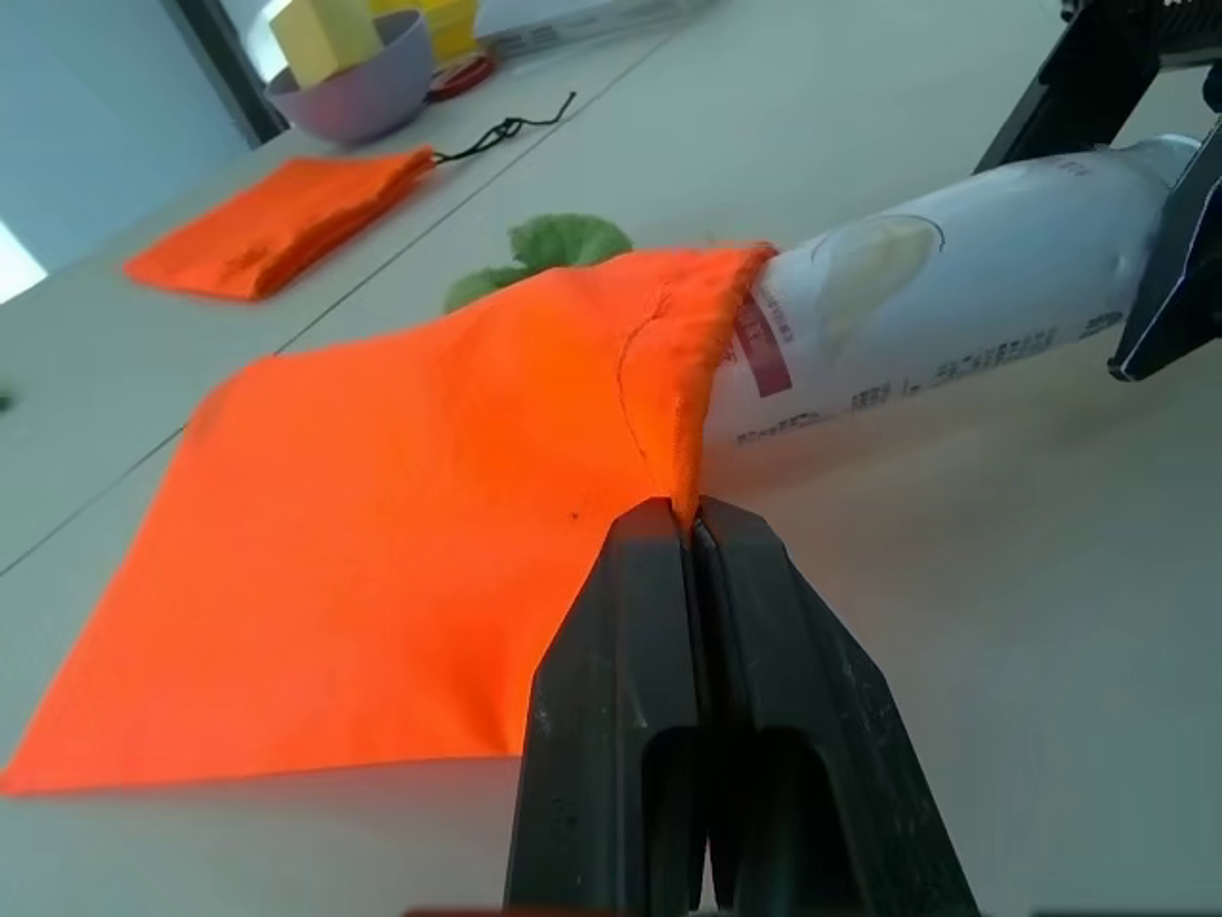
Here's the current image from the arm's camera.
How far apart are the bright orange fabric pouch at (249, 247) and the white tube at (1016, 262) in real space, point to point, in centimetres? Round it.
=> About 41 cm, straight-line.
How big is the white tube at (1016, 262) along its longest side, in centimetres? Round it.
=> Roughly 9 cm at its longest.
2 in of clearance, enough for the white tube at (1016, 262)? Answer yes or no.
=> Yes
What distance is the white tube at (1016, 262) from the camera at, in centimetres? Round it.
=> The white tube at (1016, 262) sits about 14 cm away.
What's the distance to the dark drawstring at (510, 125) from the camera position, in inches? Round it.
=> It's about 18 in away.
